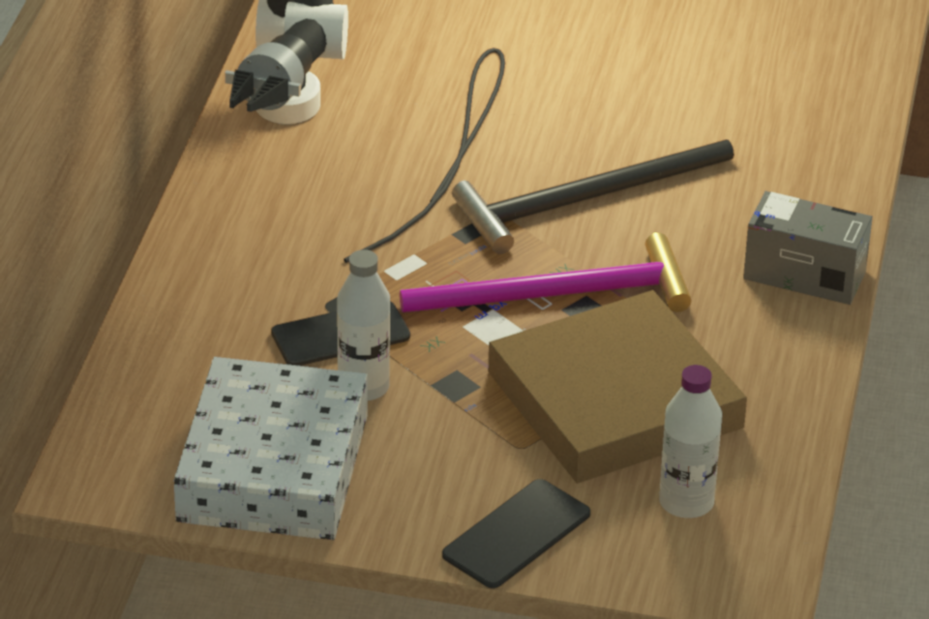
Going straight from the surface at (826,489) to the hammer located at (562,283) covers 0.41 m.
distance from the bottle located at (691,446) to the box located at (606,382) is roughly 0.19 m
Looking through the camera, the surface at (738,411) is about 3.58 m away.
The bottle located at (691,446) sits 3.43 m from the camera.
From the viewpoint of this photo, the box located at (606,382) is 3.59 m away.
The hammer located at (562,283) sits 3.75 m from the camera.
